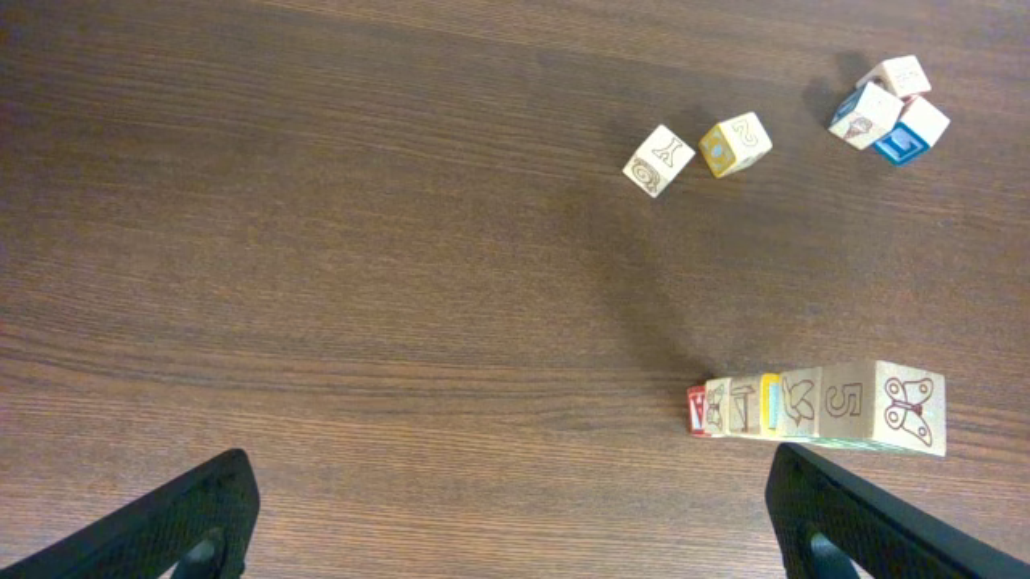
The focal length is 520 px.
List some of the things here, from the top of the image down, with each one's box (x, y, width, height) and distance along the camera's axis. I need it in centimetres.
wooden toy block: [856, 55, 76, 45], 38.8 cm
wooden toy block: [829, 82, 74, 68], 37.7 cm
wooden toy block: [874, 96, 77, 70], 37.7 cm
wooden toy block: [700, 113, 72, 66], 35.4 cm
wooden toy block: [623, 125, 72, 73], 34.4 cm
wooden toy block: [818, 360, 128, 97], 19.2 cm
wooden toy block: [777, 367, 45, 70], 23.1 cm
wooden toy block: [760, 373, 22, 66], 25.1 cm
wooden toy block: [727, 375, 36, 61], 26.2 cm
wooden toy block: [703, 378, 29, 58], 28.9 cm
wooden toy block: [687, 384, 20, 52], 32.6 cm

